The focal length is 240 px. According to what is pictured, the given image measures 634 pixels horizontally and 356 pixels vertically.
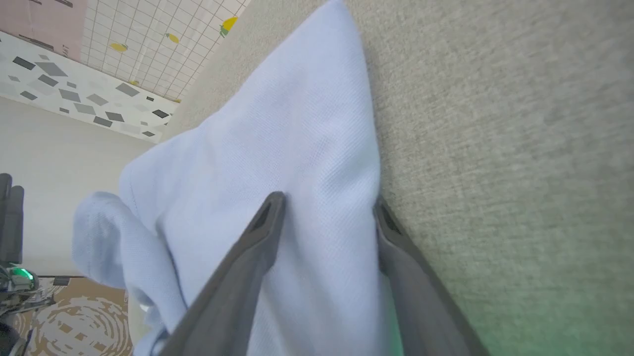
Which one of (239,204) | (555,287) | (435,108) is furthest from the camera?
(239,204)

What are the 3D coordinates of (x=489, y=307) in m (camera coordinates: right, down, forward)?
(0.047, 0.036, 0.066)

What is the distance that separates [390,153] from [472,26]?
0.05 metres

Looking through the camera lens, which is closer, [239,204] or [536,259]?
[536,259]

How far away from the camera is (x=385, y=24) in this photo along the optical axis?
10.7 centimetres

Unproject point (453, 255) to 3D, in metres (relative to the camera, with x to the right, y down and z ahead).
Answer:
(0.042, 0.024, 0.074)

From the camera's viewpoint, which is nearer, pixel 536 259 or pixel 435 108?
pixel 536 259

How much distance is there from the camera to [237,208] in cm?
14.5

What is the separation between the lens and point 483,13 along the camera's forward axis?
0.255 ft

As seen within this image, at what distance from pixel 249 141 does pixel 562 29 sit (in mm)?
134

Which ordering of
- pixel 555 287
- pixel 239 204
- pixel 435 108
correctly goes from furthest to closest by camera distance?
pixel 239 204 → pixel 435 108 → pixel 555 287

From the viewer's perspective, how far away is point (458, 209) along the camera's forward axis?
0.245 feet

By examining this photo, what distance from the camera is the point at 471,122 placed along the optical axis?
0.08m

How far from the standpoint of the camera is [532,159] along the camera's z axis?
6.4 centimetres

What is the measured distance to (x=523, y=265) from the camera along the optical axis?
0.203 feet

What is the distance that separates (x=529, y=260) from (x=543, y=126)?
0.116ft

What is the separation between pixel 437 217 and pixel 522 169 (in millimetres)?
27

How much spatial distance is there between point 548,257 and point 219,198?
155mm

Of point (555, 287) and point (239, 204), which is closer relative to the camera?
point (555, 287)

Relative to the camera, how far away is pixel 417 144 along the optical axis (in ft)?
0.29

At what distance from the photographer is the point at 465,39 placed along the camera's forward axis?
0.08m

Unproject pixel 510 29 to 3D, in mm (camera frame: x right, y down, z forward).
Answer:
(59, -45, 71)

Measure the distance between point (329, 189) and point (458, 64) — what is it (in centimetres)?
6.1
